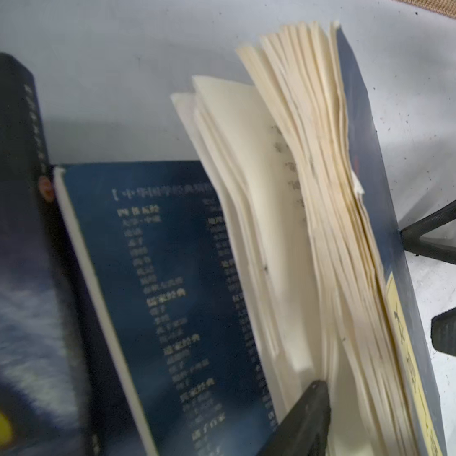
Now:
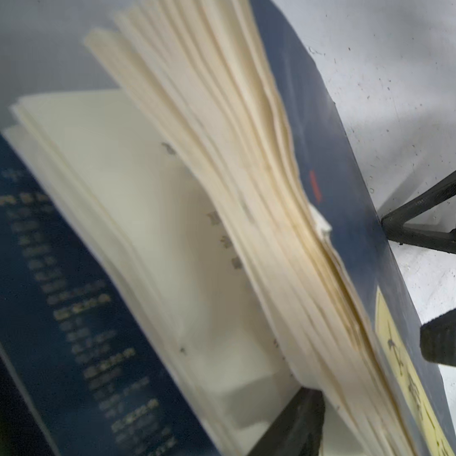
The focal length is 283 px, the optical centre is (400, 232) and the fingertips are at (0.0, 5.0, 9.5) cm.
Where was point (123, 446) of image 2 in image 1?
[187, 414]
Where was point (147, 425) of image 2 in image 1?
[205, 400]
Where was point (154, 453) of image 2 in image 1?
[209, 424]
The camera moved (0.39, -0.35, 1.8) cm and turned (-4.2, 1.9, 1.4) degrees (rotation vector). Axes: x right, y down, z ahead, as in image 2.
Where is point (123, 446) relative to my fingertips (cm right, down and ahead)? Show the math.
Same point in image 1: (187, 414)
Lens distortion: small
Without the rotation = (187, 414) rotated by (4.2, -1.9, -1.4) degrees = (186, 395)
Parallax in x = 186 - 123 = 63 px
Pixels from centre = 186 - 400 = -214 px
Depth = (focal length * move right - pixels from centre * move ahead) / parallax = (283 * 0.39 - (-214) * 1.8) / 63 = (110.37 - (-385.2)) / 63 = 495.57 / 63 = 7.9 cm
Right of the camera ≈ -7.7 cm
Down from the camera ≈ 5.6 cm
Offset = (right, down, depth) - fingertips = (-7.7, 5.6, 7.9) - (0.0, 5.0, 9.5) = (-7.7, 0.6, -1.6) cm
Would the fingertips close on that exact spot? no
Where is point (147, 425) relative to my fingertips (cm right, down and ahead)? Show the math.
Same point in image 1: (205, 400)
Lens distortion: small
Without the rotation = (205, 400) rotated by (4.2, -1.9, -1.4) degrees = (203, 381)
Parallax in x = 203 - 147 = 56 px
Pixels from centre = 203 - 400 = -197 px
Depth = (focal length * move right - pixels from centre * move ahead) / parallax = (283 * 0.39 - (-197) * 1.8) / 56 = (110.37 - (-354.6)) / 56 = 464.97 / 56 = 8.3 cm
Right of the camera ≈ -7.5 cm
Down from the camera ≈ 5.3 cm
Offset = (right, down, depth) - fingertips = (-7.5, 5.3, 8.3) - (0.0, 5.0, 9.5) = (-7.5, 0.3, -1.2) cm
Would the fingertips close on that exact spot? no
